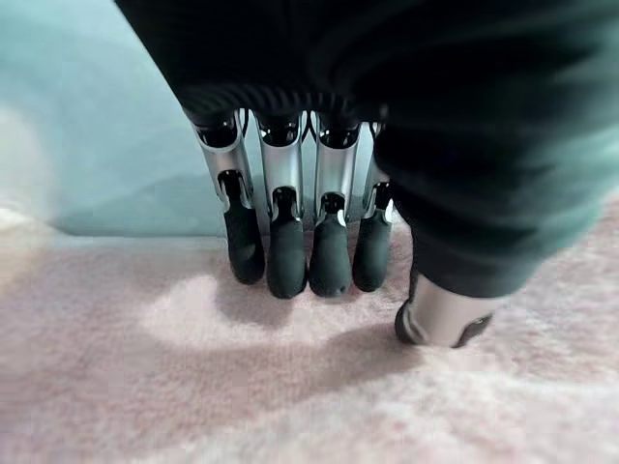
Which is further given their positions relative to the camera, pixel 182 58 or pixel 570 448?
pixel 570 448

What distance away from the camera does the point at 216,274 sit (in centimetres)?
13.6

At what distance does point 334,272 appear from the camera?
11.6 cm

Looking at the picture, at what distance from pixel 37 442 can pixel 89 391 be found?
0.02 m

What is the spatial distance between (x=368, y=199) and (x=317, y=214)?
0.02 m

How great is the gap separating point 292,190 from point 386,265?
0.160 feet

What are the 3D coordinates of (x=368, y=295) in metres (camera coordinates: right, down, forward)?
(0.021, 0.019, 0.124)

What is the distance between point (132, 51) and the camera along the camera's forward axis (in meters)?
0.13

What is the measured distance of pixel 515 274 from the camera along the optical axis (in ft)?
0.22

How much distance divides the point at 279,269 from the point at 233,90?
0.203ft

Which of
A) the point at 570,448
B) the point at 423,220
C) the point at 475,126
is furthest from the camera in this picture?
the point at 570,448

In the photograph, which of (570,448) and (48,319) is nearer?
(570,448)

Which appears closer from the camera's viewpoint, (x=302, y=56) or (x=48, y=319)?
(x=302, y=56)

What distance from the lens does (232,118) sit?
0.338 feet

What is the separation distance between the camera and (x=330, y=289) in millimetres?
115

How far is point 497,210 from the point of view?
0.05 metres

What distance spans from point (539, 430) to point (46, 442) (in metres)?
0.15

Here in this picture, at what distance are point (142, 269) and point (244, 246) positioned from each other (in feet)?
0.18

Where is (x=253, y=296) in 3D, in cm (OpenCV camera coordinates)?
(-2.6, 1.9, 12.7)

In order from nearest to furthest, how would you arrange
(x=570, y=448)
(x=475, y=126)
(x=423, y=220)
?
(x=475, y=126) → (x=423, y=220) → (x=570, y=448)

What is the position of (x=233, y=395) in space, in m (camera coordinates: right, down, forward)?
(-0.025, 0.044, 0.092)

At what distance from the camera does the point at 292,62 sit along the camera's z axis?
60 mm

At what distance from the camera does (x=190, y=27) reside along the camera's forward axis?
5.8 centimetres
